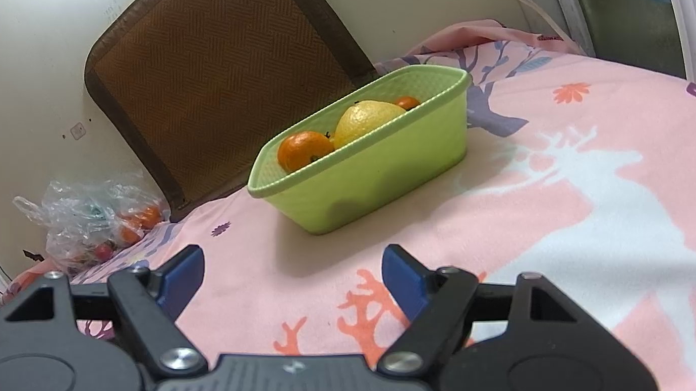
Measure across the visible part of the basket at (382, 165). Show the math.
Physical size ≈ 14.1 cm
Opposite edges: (268, 201), (466, 97)
Size in the image = √((466 − 268)² + (201 − 97)²) = 224 px
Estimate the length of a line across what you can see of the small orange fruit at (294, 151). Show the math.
Physical size ≈ 4.1 cm
Opposite edges: (277, 161), (325, 136)
Size in the image = √((325 − 277)² + (161 − 136)²) = 54 px
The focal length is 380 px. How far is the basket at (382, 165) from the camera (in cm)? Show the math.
Distance from the camera = focal length × physical size ÷ size in the image = 380 × 14.1 ÷ 224 = 23.9 cm
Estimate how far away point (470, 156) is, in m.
0.23
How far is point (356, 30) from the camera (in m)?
0.49
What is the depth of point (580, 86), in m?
0.21
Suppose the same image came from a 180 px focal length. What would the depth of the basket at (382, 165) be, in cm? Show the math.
Distance from the camera = focal length × physical size ÷ size in the image = 180 × 14.1 ÷ 224 = 11.3 cm
